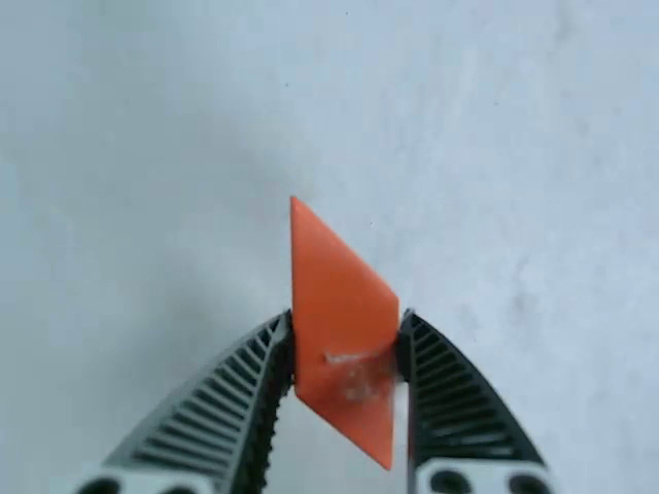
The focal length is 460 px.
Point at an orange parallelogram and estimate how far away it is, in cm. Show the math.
Location: (340, 298)
Edges: (293, 333), (397, 331)
Span in the image = sqrt((397 - 293)^2 + (333 - 331)^2) = 104 px
Real span ≈ 2.7 cm
Depth = focal length * real span / span in the image = 460 * 2.7 / 104 = 11.9 cm
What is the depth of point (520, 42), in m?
0.177
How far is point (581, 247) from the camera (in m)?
0.180
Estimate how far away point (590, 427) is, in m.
0.186
